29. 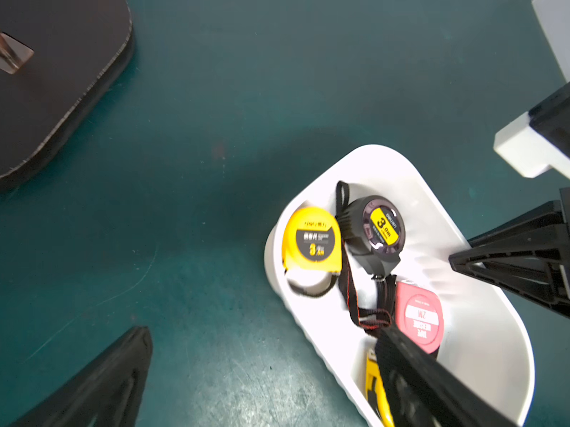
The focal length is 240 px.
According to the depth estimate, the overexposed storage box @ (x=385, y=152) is twenty-one centimetres from the camera.
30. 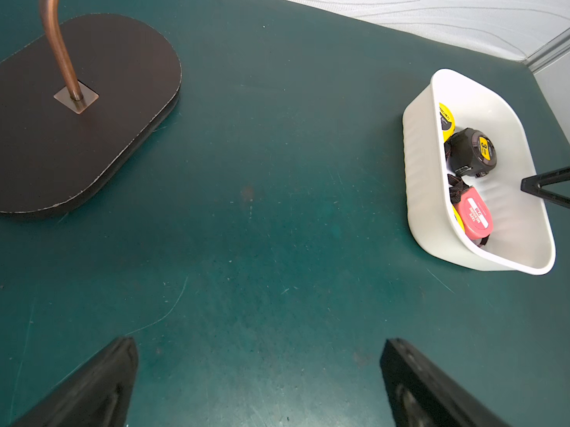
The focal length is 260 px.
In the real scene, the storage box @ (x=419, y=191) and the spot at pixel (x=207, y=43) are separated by thirty centimetres, point to point.
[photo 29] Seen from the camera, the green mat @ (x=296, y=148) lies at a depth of twenty-six centimetres.
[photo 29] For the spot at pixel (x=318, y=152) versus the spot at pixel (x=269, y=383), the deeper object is the spot at pixel (x=318, y=152).
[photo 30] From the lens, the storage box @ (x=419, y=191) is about thirty-two centimetres away.
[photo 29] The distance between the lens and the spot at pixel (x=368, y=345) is twenty-four centimetres.
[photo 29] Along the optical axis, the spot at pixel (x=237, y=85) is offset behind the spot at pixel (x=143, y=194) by five centimetres.
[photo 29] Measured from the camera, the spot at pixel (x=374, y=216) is twenty-two centimetres away.
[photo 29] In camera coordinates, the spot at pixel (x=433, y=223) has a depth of twenty-three centimetres.
